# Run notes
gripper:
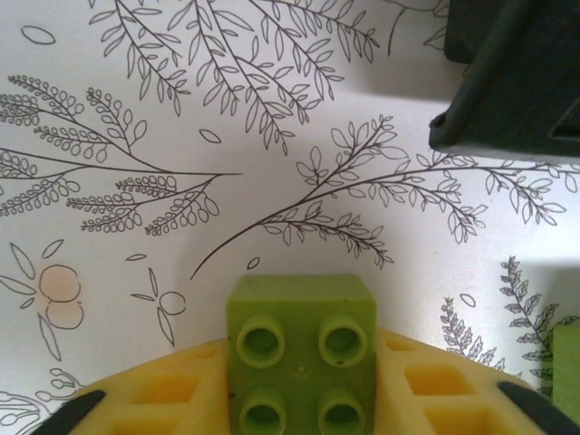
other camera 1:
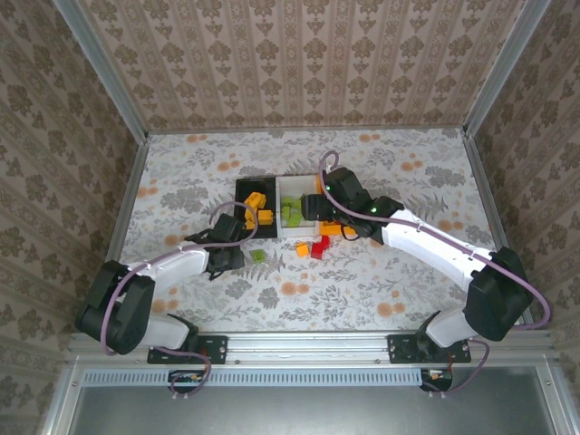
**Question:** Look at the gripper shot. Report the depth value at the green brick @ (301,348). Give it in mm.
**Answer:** 74 mm

